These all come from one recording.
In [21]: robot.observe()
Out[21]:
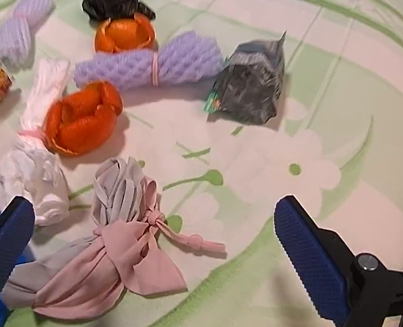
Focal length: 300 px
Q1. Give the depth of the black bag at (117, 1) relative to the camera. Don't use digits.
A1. Twenty-eight centimetres.

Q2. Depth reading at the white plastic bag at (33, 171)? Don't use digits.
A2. Sixteen centimetres.

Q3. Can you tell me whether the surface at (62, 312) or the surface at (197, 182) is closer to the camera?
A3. The surface at (62, 312).

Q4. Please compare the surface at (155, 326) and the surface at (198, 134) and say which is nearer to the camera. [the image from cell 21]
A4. The surface at (155, 326).

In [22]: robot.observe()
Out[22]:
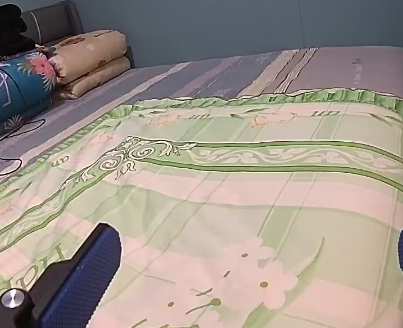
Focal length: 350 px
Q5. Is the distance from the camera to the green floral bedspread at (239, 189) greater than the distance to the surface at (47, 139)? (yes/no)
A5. No.

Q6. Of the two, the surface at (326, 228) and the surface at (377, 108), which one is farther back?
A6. The surface at (377, 108).

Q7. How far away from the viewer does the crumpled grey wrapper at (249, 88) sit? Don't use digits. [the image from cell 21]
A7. Twenty-one centimetres.

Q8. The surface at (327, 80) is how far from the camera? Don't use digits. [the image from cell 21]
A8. Twenty-six centimetres.

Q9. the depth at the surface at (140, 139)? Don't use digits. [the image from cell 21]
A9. Twenty-three centimetres.

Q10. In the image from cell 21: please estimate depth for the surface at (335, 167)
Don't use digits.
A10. Twenty-one centimetres.

